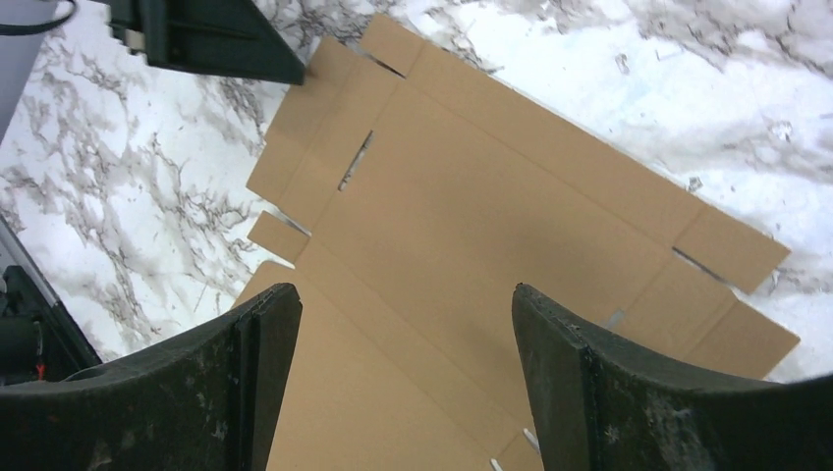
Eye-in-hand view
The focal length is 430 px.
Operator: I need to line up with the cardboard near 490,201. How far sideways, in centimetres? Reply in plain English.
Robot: The arm's lateral step to align the jaws with the cardboard near 490,201 is 5.1 centimetres right.
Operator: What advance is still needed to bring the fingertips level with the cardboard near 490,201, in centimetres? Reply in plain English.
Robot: The axial distance from the jaws to the cardboard near 490,201 is 10.9 centimetres.
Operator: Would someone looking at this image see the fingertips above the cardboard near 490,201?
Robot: No.
